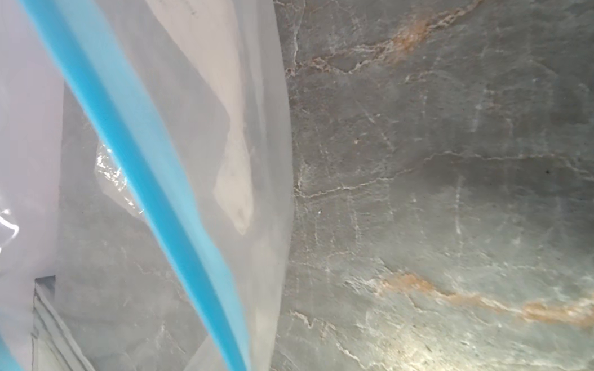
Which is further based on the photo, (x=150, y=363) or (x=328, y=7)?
(x=150, y=363)

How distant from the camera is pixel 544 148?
0.473 feet

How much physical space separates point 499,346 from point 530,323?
1.5cm

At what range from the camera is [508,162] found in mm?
151

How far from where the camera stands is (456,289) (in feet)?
0.536

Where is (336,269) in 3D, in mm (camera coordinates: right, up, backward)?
(19, -40, -198)

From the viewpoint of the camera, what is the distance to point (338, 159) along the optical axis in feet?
0.640

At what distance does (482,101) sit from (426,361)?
4.07 inches

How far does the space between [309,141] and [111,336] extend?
1.007ft

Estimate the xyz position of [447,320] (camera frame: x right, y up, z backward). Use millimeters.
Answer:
(61, -53, -165)

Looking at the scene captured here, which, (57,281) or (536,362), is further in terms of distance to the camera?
(57,281)

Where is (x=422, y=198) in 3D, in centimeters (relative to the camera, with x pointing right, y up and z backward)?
(5.2, -0.5, -17.1)

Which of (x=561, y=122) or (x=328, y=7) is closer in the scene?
(x=561, y=122)

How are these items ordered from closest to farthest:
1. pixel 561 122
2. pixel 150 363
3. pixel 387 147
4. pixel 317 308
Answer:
pixel 561 122 < pixel 387 147 < pixel 317 308 < pixel 150 363

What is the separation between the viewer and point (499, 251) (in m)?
0.153

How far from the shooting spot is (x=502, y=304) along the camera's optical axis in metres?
0.154

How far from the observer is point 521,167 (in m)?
0.149

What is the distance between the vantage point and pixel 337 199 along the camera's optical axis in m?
0.196

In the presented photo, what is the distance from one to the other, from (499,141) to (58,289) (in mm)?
530

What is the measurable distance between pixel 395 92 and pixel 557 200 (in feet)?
0.234

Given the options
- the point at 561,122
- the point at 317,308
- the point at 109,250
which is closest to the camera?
the point at 561,122

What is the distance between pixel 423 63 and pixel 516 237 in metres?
0.074

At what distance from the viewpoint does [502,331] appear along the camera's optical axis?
154mm
